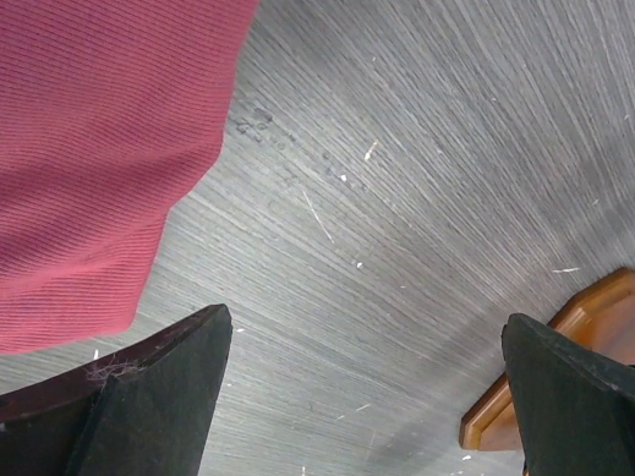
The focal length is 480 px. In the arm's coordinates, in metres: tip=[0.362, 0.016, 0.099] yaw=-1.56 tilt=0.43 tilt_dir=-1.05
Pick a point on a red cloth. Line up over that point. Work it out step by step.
Red cloth: at (109, 59)
Spot straight below the gripper: (293, 181)
Gap right in the picture ≈ -0.055 m
Gap up in the picture ≈ 0.066 m
Picture right, in the arm's axes = (cos(yaw), sin(yaw)) = (cos(-1.56), sin(-1.56)) = (0.011, -1.000)
Picture up, in the arm's axes = (-sin(yaw), cos(yaw)) = (1.000, 0.011)
Move = gap right × picture right + gap up × picture up = -0.055 × (0.011, -1.000) + 0.066 × (1.000, 0.011) = (0.065, 0.056) m
Goal = tip + move = (0.362, 0.016) + (0.065, 0.056) = (0.427, 0.072) m
Length of the move = √(0.065² + 0.056²) = 0.086 m
Lined up already (within 0.02 m)? 0.086 ≥ 0.02, so no
